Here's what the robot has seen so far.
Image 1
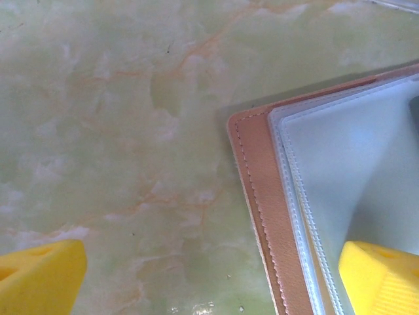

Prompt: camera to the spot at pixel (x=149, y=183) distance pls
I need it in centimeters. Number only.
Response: 11.1

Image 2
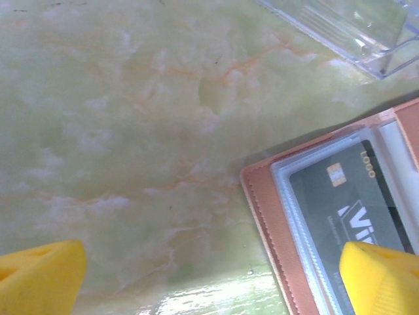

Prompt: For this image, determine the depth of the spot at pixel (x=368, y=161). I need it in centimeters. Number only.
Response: 14.0

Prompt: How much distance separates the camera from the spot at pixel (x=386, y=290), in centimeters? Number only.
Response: 7.1

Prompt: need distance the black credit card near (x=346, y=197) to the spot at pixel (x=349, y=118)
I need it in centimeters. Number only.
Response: 4.9

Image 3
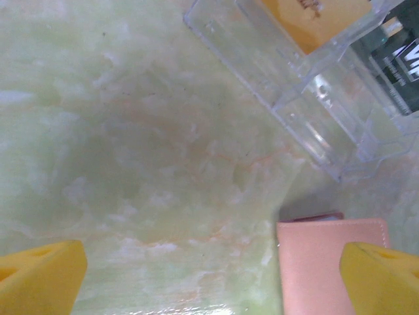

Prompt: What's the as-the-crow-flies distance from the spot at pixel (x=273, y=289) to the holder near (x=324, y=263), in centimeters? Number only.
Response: 4.5

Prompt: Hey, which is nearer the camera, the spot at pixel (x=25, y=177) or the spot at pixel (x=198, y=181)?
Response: spot at pixel (x=25, y=177)

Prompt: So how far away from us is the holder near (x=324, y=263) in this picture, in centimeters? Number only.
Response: 18.3

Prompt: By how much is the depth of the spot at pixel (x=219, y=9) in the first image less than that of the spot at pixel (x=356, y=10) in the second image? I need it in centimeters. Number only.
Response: 5.0

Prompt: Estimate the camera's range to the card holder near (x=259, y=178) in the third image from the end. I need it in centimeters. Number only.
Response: 10.5

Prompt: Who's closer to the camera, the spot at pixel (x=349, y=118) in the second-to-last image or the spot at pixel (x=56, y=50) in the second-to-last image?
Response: spot at pixel (x=56, y=50) in the second-to-last image

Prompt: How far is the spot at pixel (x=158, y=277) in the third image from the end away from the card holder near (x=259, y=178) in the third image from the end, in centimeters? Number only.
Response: 6.0

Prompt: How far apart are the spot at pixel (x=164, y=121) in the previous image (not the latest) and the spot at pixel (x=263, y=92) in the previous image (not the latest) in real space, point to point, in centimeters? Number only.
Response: 5.8

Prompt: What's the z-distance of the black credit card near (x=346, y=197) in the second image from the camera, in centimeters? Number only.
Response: 13.5

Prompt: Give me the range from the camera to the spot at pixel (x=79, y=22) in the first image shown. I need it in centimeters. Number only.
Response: 11.7

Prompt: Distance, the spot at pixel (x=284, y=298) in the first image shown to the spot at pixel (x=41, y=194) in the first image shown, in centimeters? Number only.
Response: 11.5

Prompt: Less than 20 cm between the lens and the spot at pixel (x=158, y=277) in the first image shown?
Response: Yes.

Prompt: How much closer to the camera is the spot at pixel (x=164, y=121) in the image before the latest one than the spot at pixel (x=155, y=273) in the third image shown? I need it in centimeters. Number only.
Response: 2.9

